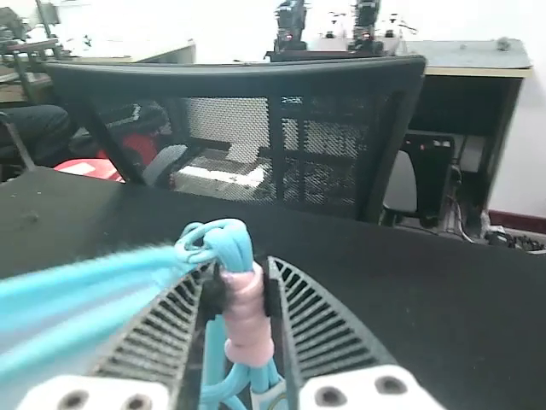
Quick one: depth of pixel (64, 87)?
19 inches, roughly.
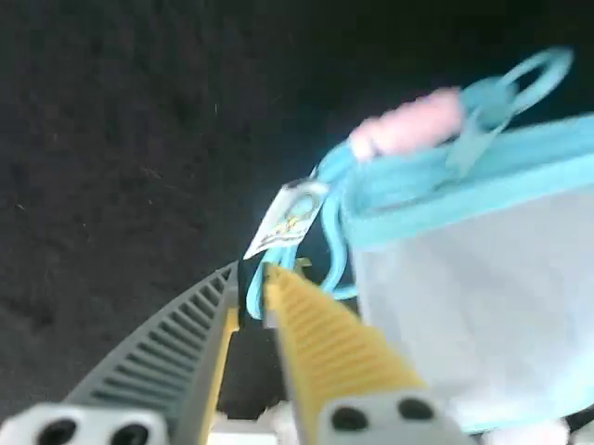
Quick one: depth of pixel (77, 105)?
6 inches, roughly.
